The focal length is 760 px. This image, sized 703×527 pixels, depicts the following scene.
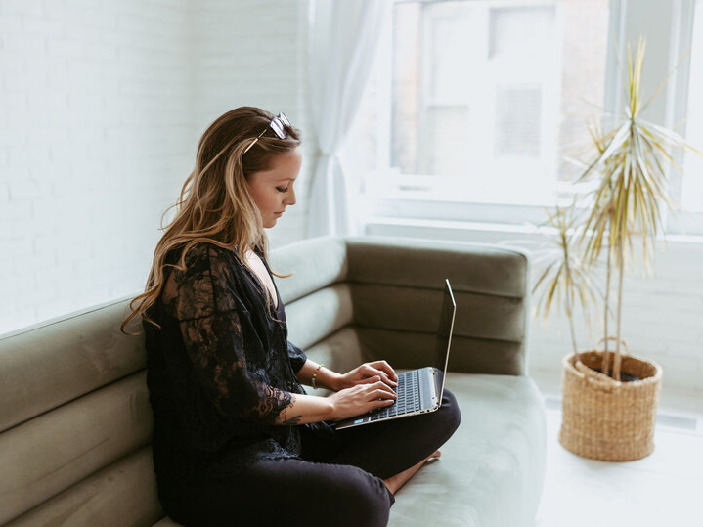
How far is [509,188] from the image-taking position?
3807mm

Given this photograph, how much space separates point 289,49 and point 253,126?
7.32 ft

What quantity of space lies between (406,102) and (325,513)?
2871 mm

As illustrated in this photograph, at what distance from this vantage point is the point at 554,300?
361cm

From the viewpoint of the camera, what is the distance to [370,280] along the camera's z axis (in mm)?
2646

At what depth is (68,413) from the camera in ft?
4.71

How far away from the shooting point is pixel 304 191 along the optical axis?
3.81 m

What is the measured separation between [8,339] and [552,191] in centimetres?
286

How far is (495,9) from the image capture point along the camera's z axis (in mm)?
3714

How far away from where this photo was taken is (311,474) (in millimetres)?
1480

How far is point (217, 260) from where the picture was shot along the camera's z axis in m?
1.51

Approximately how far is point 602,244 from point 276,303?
2.07 metres

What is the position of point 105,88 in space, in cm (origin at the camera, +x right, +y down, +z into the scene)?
(-111, -79, 346)

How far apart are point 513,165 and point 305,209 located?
1.07m

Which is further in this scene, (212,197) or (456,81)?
(456,81)

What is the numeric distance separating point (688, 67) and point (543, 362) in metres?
1.48

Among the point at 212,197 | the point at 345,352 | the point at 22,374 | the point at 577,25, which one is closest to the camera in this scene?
the point at 22,374

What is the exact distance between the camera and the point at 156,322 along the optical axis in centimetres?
154

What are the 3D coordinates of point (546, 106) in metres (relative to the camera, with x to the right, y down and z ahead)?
(0.94, -0.76, 3.68)

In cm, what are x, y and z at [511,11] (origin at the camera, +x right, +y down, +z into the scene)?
(78, -122, 368)

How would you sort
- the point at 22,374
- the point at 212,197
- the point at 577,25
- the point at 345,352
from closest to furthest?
the point at 22,374, the point at 212,197, the point at 345,352, the point at 577,25

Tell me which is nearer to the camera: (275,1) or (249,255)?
(249,255)

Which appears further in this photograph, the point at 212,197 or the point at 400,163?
the point at 400,163
